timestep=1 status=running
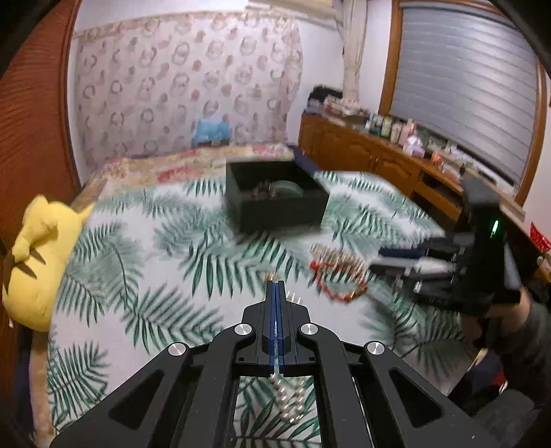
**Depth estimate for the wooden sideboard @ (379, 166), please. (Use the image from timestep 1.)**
1.35 m

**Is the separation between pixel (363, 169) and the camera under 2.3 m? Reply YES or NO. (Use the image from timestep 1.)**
YES

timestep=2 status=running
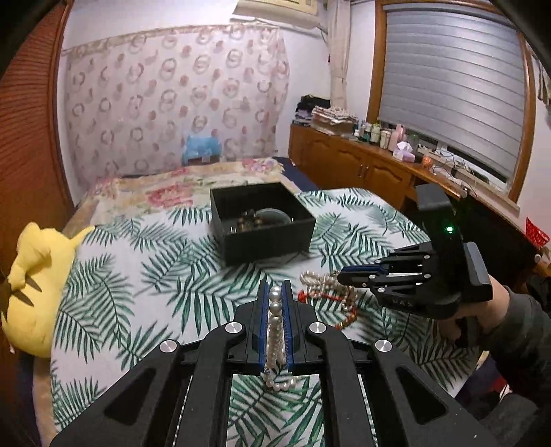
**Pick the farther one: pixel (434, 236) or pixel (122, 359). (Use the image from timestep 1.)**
pixel (434, 236)

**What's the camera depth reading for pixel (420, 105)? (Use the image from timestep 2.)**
1.18 m

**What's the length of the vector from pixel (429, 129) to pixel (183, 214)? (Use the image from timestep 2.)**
1.82 m

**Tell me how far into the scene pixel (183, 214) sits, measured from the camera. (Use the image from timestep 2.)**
0.37 m

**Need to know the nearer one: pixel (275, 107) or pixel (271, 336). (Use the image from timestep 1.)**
pixel (271, 336)

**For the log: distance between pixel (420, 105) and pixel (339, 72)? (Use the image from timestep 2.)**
0.91 m

